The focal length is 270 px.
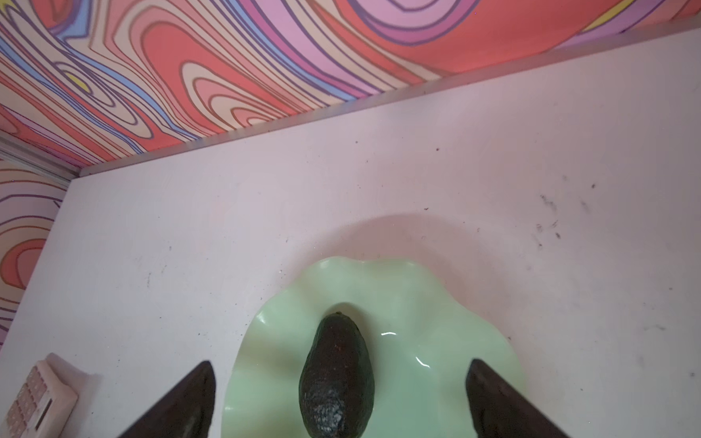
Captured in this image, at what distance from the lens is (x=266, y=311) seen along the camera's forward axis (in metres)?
0.24

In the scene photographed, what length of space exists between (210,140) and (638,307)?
0.57 m

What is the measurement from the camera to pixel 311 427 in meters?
0.20

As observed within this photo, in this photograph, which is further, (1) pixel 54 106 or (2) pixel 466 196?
(1) pixel 54 106

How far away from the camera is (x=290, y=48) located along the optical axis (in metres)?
0.34

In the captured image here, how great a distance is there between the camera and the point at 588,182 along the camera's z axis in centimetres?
25.7

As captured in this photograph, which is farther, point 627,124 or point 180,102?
point 180,102

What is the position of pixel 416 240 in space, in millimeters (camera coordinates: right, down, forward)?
(68, 22, 284)

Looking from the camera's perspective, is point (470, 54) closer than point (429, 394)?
No

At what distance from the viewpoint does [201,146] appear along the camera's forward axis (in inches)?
18.36

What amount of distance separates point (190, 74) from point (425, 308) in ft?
1.39

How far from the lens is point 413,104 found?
1.142 ft

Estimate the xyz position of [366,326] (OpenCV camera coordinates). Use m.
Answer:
(0.015, 0.097, 0.257)

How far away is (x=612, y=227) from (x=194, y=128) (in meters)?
0.58

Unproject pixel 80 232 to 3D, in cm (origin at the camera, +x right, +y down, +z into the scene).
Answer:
(-50.0, 2.3, 46.9)

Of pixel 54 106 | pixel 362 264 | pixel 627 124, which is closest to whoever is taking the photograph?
pixel 362 264

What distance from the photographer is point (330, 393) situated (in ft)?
0.66

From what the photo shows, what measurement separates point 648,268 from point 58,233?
2.779ft

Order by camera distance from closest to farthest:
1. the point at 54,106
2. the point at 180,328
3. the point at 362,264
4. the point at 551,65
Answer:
the point at 362,264
the point at 551,65
the point at 180,328
the point at 54,106

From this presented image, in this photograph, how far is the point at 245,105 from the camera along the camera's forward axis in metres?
0.42

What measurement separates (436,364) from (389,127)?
0.843 feet

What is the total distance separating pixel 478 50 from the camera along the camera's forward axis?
34.1 cm

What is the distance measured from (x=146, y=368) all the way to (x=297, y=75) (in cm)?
41.7
